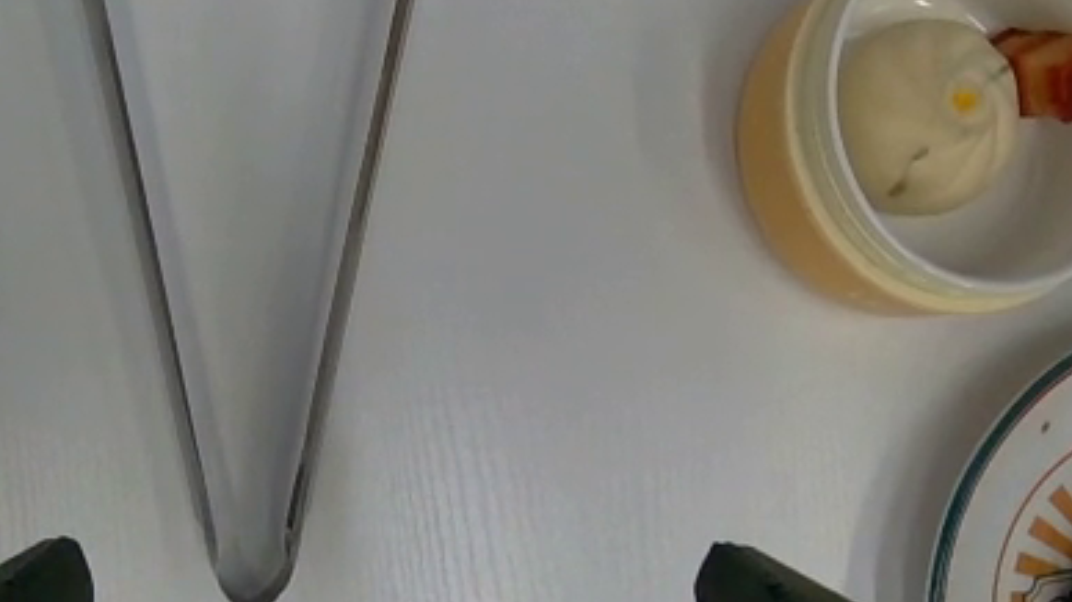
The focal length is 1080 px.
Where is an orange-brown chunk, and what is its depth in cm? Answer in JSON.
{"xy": [1059, 67], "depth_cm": 31.7}
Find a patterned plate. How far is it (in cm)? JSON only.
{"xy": [1048, 492], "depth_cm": 36.5}
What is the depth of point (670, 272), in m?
0.347
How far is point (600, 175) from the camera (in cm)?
34.3
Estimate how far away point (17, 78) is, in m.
0.314
